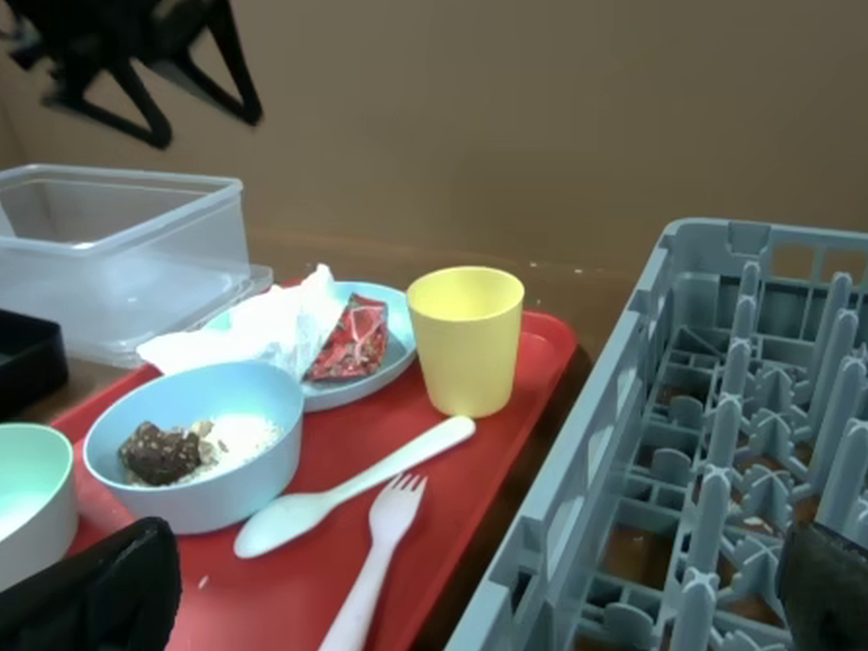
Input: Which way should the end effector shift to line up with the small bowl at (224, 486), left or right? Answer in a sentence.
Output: To center on the small bowl at (224, 486), the arm must translate left.
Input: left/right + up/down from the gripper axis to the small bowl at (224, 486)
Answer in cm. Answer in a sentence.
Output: Move the gripper 13.2 cm to the left and 14.1 cm down.
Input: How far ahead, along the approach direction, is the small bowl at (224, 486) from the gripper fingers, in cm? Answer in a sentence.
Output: The fingertips would come level with the small bowl at (224, 486) after a forward move of 18.4 cm.
